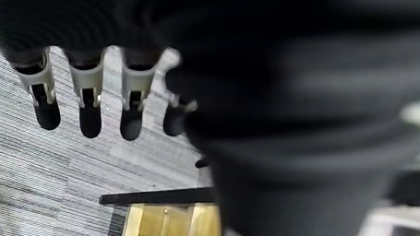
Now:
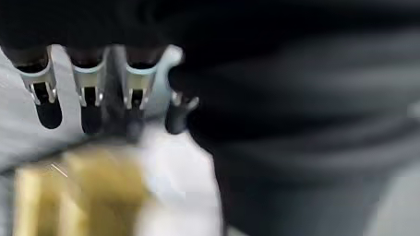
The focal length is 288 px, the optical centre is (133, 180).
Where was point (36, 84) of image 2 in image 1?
on the gripper
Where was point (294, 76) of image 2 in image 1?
on the gripper
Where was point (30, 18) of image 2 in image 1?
on the gripper
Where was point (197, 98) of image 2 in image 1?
on the gripper
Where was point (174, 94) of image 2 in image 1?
on the gripper
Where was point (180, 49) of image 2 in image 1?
on the gripper
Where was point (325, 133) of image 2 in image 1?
on the gripper
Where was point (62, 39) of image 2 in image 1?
on the gripper
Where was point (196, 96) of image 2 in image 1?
on the gripper
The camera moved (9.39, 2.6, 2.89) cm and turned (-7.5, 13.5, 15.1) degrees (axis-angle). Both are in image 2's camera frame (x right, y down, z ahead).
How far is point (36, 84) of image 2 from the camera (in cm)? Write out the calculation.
Same point in image 1: it moves with the camera, so can't triangulate
Depth ~ 15.4 cm
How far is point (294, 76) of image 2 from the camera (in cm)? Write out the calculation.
Same point in image 1: it moves with the camera, so can't triangulate
Depth ~ 5.1 cm
